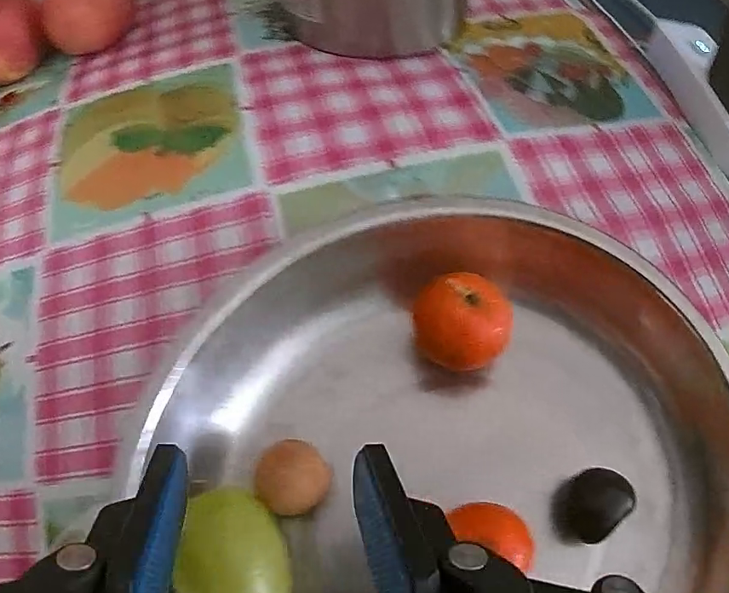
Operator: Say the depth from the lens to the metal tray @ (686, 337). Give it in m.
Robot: About 0.173 m.
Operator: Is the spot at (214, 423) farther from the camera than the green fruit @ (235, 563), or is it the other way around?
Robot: The spot at (214, 423) lies farther out.
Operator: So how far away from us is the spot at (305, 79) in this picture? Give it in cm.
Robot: Roughly 28.4 cm from the viewpoint.
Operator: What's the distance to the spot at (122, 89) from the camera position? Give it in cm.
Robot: 29.2 cm or so.
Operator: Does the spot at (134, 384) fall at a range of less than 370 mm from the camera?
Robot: Yep.
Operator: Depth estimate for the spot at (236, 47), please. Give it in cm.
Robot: That's 30.8 cm.
